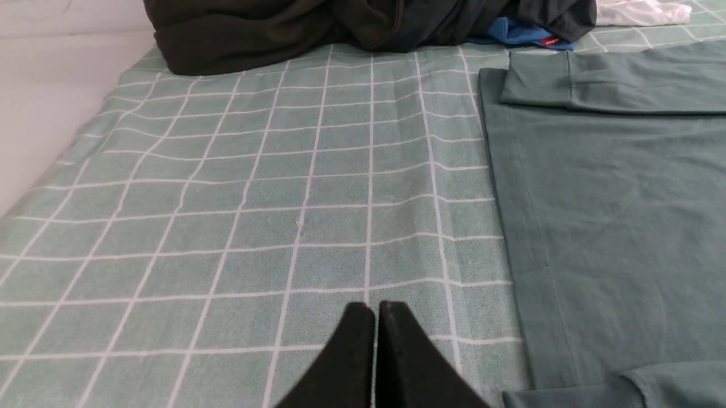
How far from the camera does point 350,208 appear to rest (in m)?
0.364

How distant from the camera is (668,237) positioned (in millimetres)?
312

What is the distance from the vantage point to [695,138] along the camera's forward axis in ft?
1.273

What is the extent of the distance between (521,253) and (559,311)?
0.047 metres

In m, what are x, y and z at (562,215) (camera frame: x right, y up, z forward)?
(0.129, -0.003, 0.336)

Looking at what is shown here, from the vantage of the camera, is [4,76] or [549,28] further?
[4,76]

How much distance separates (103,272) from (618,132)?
389 millimetres

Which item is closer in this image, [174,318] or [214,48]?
[174,318]

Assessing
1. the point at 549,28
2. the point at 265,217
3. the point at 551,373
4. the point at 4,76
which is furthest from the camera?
the point at 4,76

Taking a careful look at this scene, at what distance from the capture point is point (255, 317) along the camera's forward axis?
0.968 feet

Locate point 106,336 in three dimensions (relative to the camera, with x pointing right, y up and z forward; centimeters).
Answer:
(-14.8, -7.3, 29.5)

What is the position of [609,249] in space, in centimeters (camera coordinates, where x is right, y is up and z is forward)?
(14.7, -2.3, 30.9)

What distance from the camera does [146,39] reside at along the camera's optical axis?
0.747 meters

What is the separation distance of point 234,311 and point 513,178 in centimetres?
21.3

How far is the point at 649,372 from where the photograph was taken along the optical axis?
24.4 cm

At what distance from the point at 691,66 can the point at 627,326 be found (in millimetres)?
328

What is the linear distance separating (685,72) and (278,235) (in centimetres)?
39.4

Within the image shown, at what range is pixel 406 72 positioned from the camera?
1.735 feet

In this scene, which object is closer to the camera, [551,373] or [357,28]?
[551,373]

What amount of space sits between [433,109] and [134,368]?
0.315m

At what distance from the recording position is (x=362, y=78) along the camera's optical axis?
0.529 meters

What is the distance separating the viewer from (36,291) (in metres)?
0.329

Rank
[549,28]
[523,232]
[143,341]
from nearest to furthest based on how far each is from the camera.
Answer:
[143,341] < [523,232] < [549,28]
